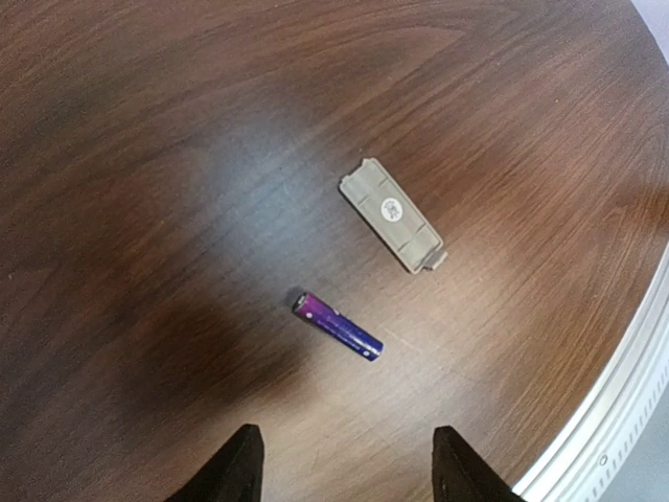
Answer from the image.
Input: Relative to the hand, does the battery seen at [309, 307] fall on the left or right?
Output: left
Input: Ignoring left-right and up-down, how far ahead of the fingers along the approach axis is the battery in meters?
Output: approx. 0.06m
Input: Up-down offset from the TCP line to the battery, per the wrist camera in meters?
Output: up by 0.01m
